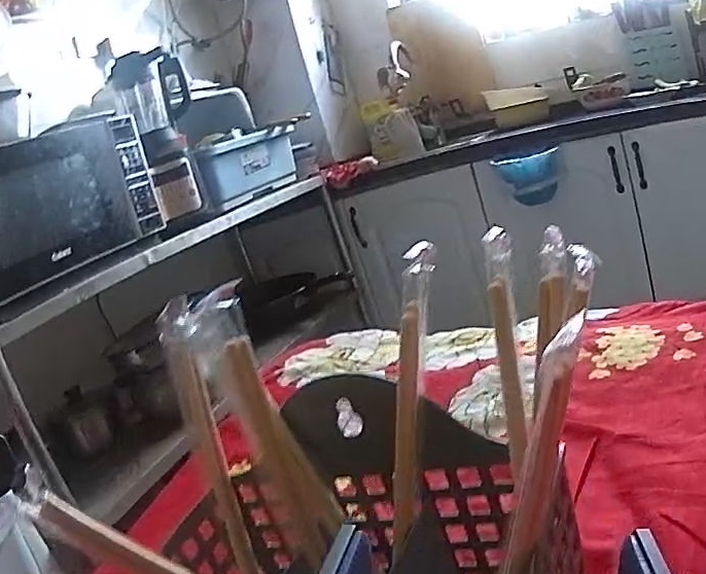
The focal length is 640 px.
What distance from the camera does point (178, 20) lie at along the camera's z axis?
192.7 centimetres

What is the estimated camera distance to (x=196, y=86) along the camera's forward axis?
5.620ft

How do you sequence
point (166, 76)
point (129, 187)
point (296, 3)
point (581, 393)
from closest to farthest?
1. point (581, 393)
2. point (129, 187)
3. point (166, 76)
4. point (296, 3)

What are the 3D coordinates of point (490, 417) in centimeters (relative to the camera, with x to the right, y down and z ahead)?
(10.9, 10.4, 49.0)

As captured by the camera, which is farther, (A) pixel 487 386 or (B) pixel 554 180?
(B) pixel 554 180

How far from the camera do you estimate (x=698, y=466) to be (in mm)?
333

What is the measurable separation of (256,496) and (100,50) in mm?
1691

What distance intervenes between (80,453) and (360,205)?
1.040 meters

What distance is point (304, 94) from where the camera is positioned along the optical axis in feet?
6.879

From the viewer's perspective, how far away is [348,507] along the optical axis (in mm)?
276

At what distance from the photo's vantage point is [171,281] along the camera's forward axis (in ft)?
5.808

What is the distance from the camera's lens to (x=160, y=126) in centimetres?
138.2

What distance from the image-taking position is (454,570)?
25.4cm

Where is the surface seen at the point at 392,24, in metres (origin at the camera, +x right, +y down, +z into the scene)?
(0.103, -0.970, 2.192)

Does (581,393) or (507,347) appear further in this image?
(581,393)

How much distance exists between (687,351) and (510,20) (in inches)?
75.68

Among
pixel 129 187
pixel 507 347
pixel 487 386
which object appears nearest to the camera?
pixel 507 347

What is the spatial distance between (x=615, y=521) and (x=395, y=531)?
0.164 meters

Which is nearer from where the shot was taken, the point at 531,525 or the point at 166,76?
the point at 531,525

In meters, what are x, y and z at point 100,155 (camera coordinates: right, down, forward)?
(-0.505, -0.268, 1.166)

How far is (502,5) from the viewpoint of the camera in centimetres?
208.1

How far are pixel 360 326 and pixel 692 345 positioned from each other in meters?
1.470

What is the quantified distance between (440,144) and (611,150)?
2.323 feet
